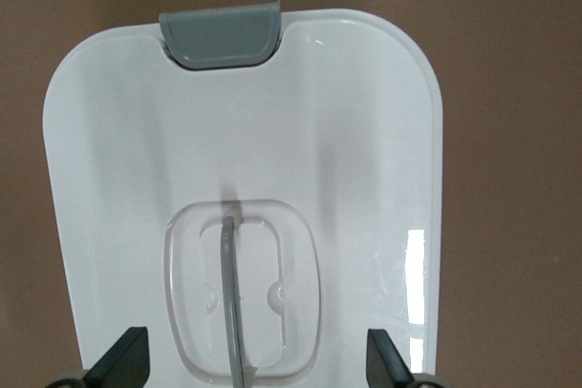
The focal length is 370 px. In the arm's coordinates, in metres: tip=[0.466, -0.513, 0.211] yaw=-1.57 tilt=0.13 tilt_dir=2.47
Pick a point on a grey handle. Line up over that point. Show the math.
Grey handle: pixel (230, 301)
Spot straight below the gripper: (272, 289)
Gap right in the picture ≈ -0.023 m
Gap up in the picture ≈ -0.002 m
Picture right, in the arm's axes = (cos(yaw), sin(yaw)) = (cos(-1.57), sin(-1.57)) = (0.001, -1.000)
Picture up, in the arm's axes = (-sin(yaw), cos(yaw)) = (1.000, 0.001)
Move = gap right × picture right + gap up × picture up = -0.023 × (0.001, -1.000) + (-0.002) × (1.000, 0.001) = (-0.002, 0.023) m
Target = tip + move = (0.466, -0.513) + (-0.002, 0.023) = (0.464, -0.490) m
Distance to move = √((-0.002)² + 0.023²) = 0.023 m
Lined up before moving (within 0.02 m)? 0.023 ≥ 0.02, so no
